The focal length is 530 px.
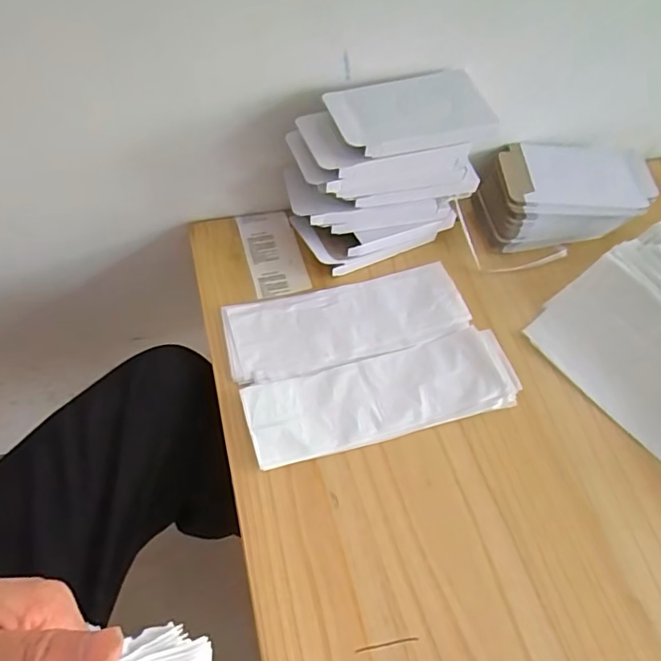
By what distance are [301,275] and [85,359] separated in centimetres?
37.4

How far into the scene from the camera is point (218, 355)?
0.518 meters

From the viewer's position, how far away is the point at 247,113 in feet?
1.638

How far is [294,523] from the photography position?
437 millimetres

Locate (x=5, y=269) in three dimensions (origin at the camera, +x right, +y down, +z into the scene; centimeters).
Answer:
(-37.1, -6.9, 60.0)

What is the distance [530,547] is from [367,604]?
146 mm

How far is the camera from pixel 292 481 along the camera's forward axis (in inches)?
17.79

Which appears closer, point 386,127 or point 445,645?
point 445,645

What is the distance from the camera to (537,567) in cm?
43.3

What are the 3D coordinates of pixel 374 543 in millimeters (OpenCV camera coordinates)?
(36, 175, 433)

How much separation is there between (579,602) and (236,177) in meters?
0.502

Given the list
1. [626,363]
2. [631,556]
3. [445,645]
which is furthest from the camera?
[626,363]

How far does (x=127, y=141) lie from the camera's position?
502mm

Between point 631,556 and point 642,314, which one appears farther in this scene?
point 642,314

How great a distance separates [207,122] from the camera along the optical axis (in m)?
0.502

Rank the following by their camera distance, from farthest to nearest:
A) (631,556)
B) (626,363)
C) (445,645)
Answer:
(626,363)
(631,556)
(445,645)

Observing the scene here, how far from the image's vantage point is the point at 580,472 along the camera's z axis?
479 millimetres

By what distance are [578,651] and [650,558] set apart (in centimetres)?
10.4

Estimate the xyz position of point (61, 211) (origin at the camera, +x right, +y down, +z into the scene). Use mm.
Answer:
(-284, -125, 555)

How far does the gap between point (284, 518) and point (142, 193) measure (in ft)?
1.181

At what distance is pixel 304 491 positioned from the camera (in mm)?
449

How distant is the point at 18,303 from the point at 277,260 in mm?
329

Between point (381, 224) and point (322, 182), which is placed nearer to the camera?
point (322, 182)
